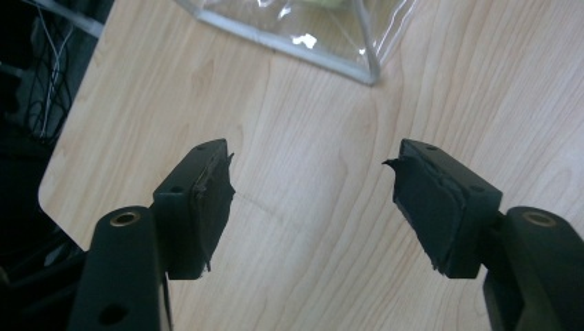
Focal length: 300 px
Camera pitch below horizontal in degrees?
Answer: 66
